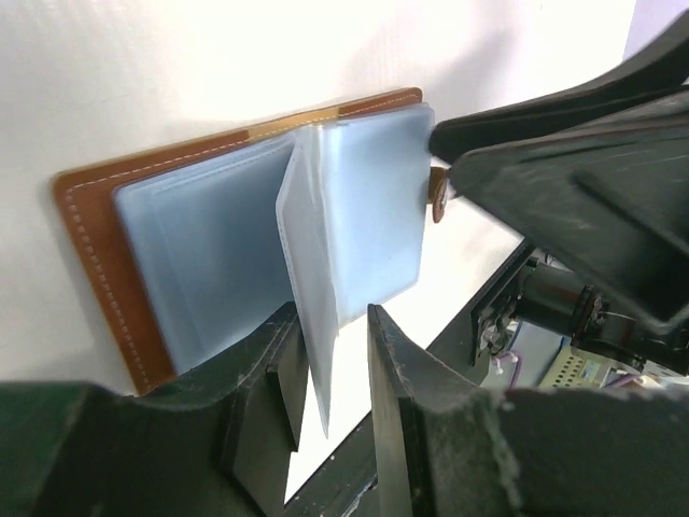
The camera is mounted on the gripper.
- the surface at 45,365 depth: 0.11 m
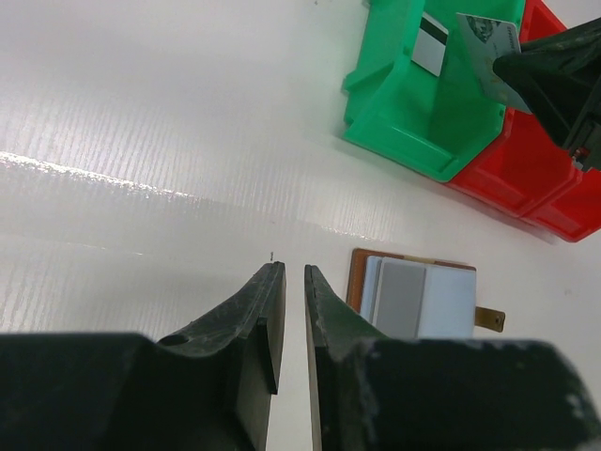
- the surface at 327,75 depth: 0.32 m
